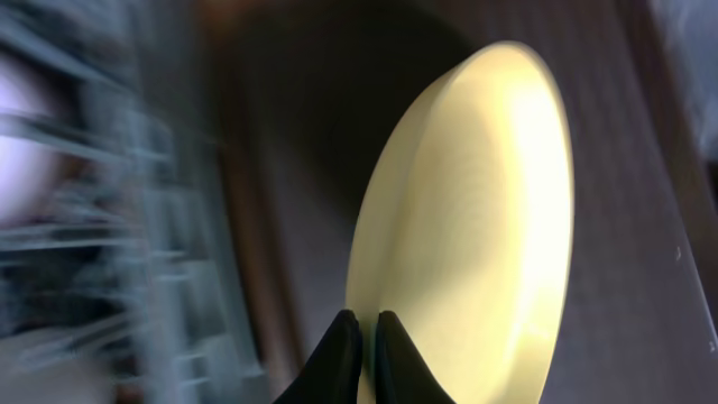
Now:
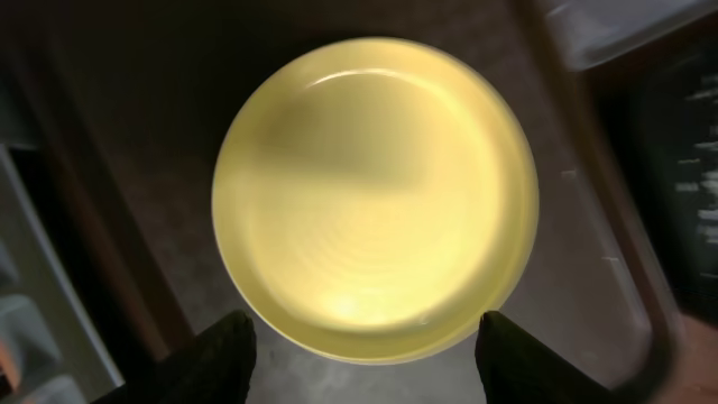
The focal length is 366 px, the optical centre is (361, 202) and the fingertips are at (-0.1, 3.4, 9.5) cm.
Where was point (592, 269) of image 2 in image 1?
[696, 360]
